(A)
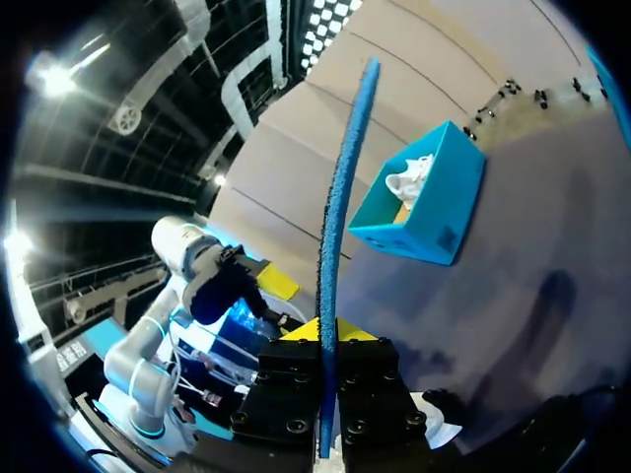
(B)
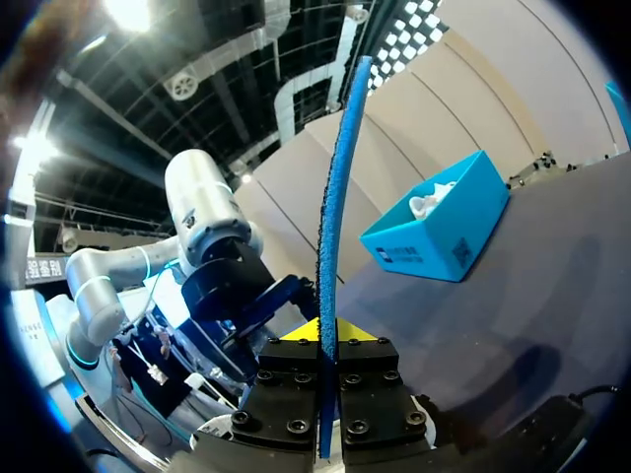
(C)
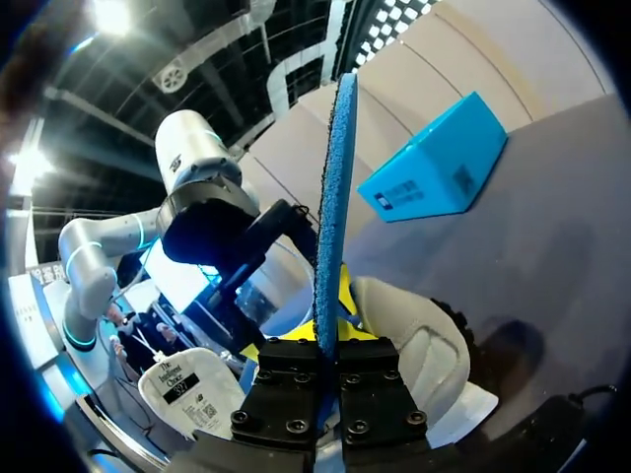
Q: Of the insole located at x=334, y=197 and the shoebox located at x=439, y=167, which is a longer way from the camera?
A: the shoebox
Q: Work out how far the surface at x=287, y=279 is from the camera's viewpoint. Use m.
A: 2.00 metres
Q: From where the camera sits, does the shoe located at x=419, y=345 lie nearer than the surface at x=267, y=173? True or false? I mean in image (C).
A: true
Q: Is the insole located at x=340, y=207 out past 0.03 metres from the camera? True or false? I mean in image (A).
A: true
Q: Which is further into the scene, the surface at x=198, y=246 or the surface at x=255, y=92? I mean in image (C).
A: the surface at x=255, y=92
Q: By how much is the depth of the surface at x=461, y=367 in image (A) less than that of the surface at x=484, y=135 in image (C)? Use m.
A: 0.08 metres
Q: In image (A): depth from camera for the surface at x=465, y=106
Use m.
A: 1.61 metres
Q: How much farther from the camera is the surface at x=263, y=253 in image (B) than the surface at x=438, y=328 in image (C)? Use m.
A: 1.86 metres
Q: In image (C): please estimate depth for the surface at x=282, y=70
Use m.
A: 3.66 metres
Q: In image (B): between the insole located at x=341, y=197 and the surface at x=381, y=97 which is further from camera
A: the surface at x=381, y=97
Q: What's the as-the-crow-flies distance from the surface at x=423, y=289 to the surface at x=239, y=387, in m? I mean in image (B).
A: 2.50 metres
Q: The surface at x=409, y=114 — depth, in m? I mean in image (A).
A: 1.79 metres
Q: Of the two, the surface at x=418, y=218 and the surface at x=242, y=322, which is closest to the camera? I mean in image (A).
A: the surface at x=418, y=218
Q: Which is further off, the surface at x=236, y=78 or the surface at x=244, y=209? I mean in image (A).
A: the surface at x=236, y=78
